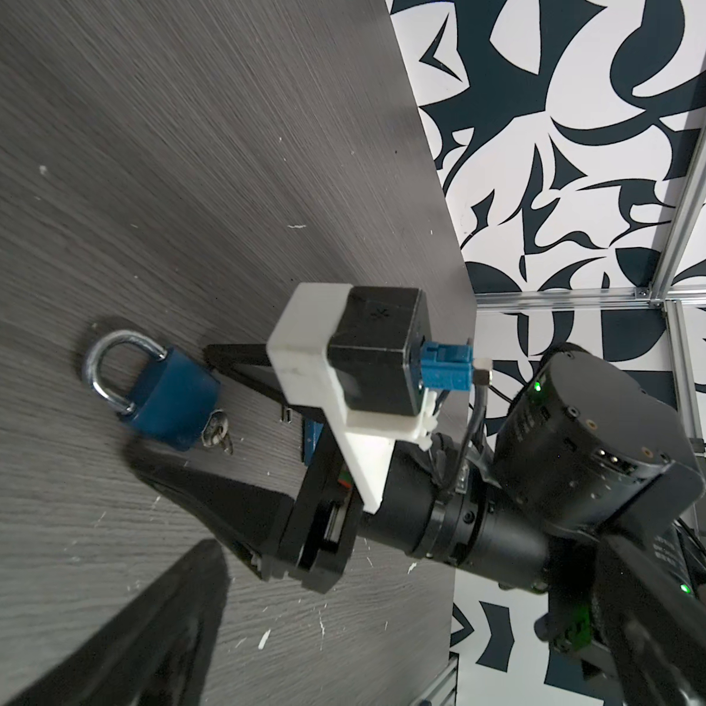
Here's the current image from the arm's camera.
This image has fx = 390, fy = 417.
**Question:** How far forward of the tool tip is the silver key at column 217, row 436, along the tool axis? Reply in plain English.
**Answer:** 12.0 cm or so.

**Question:** Is the silver key at column 217, row 436 to your left, gripper-wise?
**Answer:** Yes

